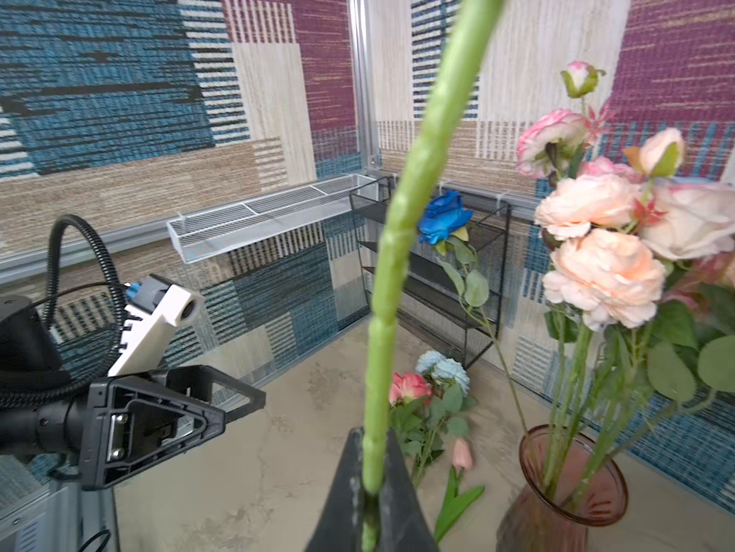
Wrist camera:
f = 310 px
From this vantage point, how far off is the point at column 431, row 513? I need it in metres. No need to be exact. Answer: 0.50
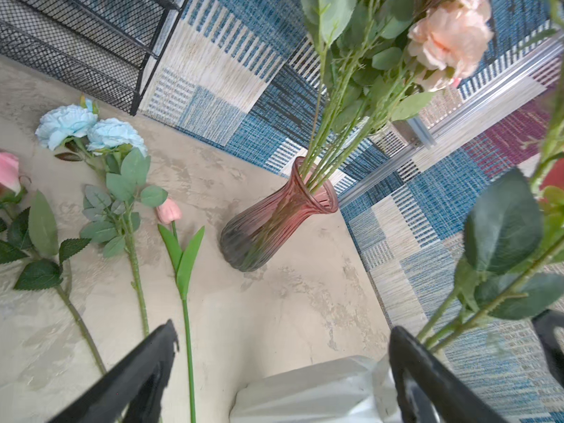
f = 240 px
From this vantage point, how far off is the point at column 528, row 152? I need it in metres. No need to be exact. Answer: 0.60
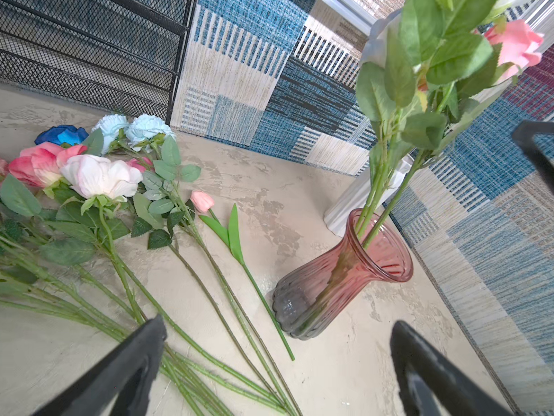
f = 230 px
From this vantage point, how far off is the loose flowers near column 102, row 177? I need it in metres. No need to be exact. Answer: 0.31
